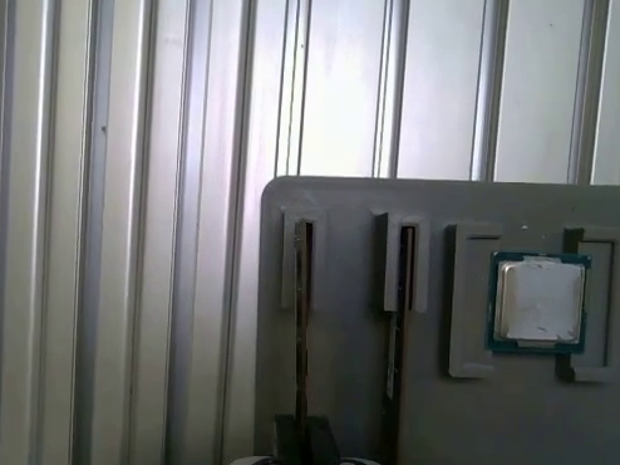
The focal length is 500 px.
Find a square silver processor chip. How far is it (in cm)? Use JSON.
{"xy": [541, 290], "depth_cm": 18.2}
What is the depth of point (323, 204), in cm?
19.2
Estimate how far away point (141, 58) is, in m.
0.20
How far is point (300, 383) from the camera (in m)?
0.17
